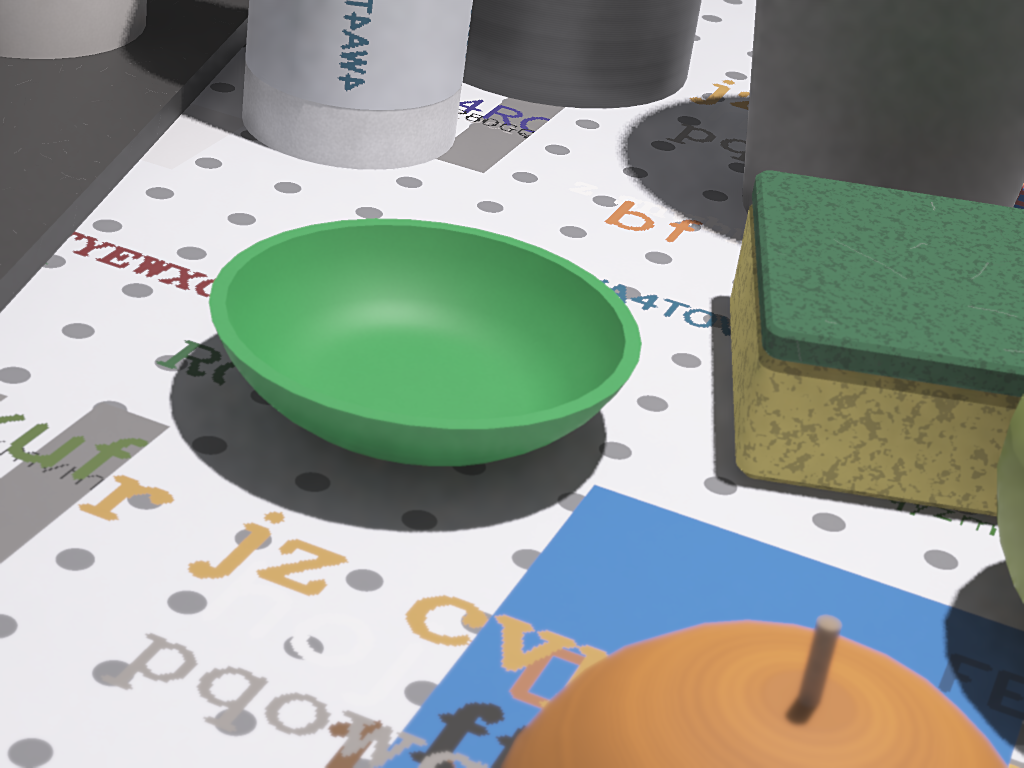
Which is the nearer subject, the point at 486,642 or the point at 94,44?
the point at 486,642

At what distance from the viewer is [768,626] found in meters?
0.224

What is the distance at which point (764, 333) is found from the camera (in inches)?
13.67

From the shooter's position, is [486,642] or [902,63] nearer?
[486,642]

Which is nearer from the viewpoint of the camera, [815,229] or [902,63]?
[815,229]

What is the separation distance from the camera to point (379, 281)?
385 millimetres

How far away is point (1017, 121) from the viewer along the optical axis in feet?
1.396

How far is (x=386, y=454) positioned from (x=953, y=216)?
0.136m

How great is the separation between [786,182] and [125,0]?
0.582ft

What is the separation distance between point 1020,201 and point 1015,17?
0.308 feet

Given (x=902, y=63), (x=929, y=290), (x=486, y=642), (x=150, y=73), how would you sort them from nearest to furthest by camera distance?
(x=486, y=642) → (x=929, y=290) → (x=902, y=63) → (x=150, y=73)

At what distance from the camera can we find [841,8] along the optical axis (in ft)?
1.355

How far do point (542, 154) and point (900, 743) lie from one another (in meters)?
0.291

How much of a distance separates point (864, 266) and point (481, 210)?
10.6 centimetres

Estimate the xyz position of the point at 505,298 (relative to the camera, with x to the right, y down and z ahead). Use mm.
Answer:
(-1, -17, 385)

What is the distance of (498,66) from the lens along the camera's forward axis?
1.655 feet

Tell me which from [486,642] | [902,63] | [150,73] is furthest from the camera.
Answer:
[150,73]

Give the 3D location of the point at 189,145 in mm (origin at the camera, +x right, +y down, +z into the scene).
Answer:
(-75, -56, 455)

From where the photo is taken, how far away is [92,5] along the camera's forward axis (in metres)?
0.470

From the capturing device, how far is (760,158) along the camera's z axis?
17.73 inches

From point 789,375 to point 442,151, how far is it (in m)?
0.149

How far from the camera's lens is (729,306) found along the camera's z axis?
420 mm

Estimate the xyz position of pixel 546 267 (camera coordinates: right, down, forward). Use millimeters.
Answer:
(7, -23, 382)
